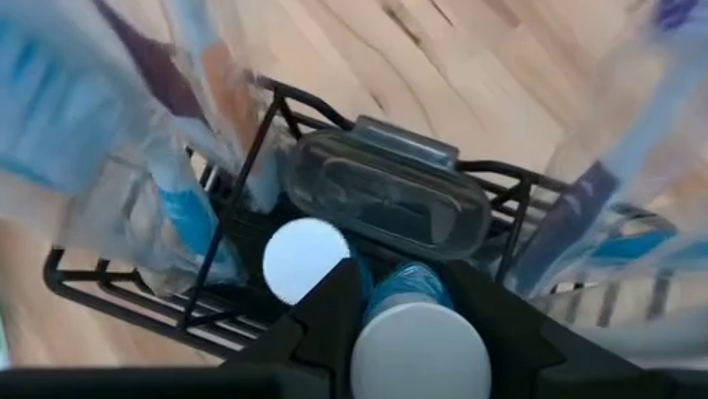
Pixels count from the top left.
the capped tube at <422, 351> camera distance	6.6 centimeters
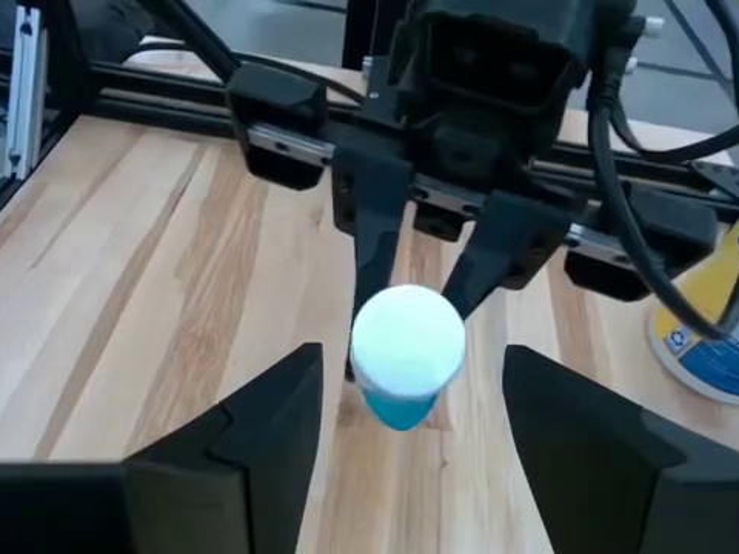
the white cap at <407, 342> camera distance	9.8 centimeters
